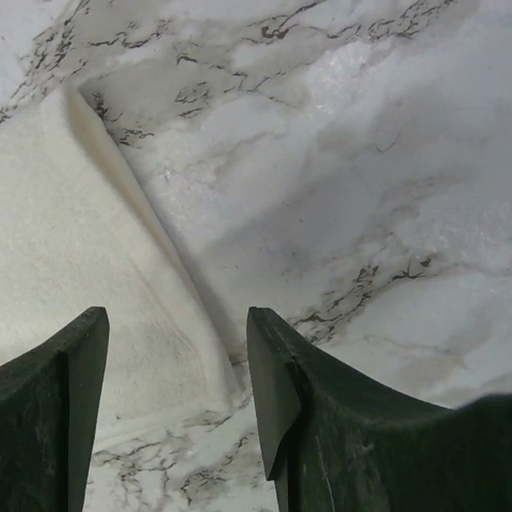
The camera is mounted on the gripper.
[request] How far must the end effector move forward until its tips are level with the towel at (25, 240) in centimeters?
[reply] 6.4 cm
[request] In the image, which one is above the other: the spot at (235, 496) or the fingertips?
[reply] the fingertips
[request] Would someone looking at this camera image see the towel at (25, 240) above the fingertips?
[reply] yes
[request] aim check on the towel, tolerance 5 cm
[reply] no
